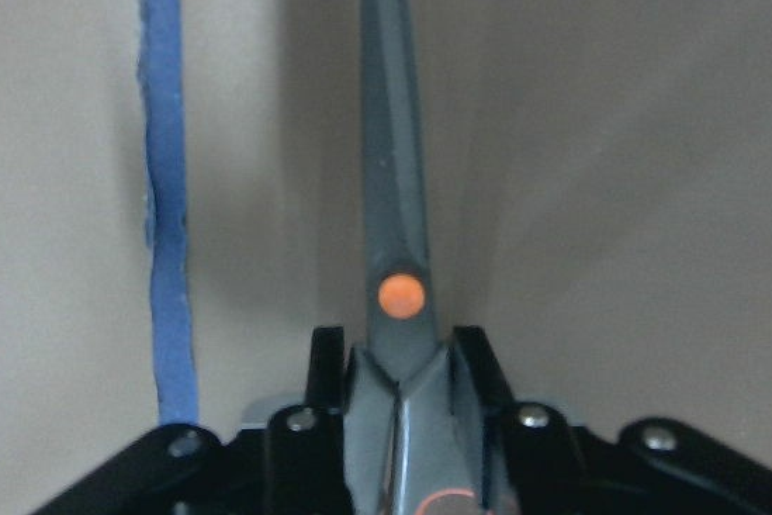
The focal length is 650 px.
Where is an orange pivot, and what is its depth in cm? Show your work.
Location: (401, 294)
Endpoints: (378, 296), (423, 296)
Apparent span = 423 - 378 = 45 px
Real span: about 1.0 cm
Distance = focal length * real span / apparent span = 650 * 1.0 / 45 = 14.4 cm
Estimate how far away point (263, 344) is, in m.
0.163
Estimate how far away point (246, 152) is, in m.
0.144
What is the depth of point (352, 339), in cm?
16.2
